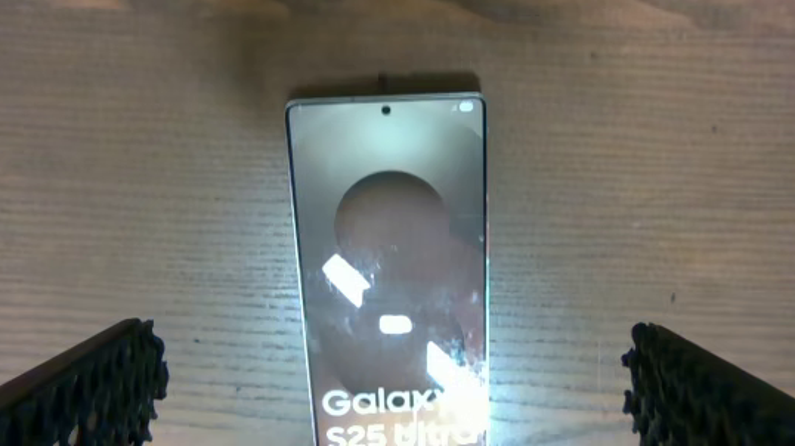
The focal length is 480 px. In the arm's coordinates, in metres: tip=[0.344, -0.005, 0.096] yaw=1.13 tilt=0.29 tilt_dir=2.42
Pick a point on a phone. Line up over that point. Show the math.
Phone: at (387, 151)
Spot straight below the gripper: (381, 221)
Gap right in the picture ≈ 0.002 m
Gap up in the picture ≈ 0.029 m
Picture right, in the arm's axes = (cos(yaw), sin(yaw)) = (cos(1.13), sin(1.13)) = (0.427, 0.904)
Picture up, in the arm's axes = (-sin(yaw), cos(yaw)) = (-0.904, 0.427)
Move = gap right × picture right + gap up × picture up = 0.002 × (0.427, 0.904) + 0.029 × (-0.904, 0.427) = (-0.025, 0.014) m
Goal = tip + move = (0.344, -0.005) + (-0.025, 0.014) = (0.319, 0.009) m
Length of the move = √((-0.025)² + 0.014²) = 0.029 m
Lined up already (within 0.02 m)? 0.029 ≥ 0.02, so no
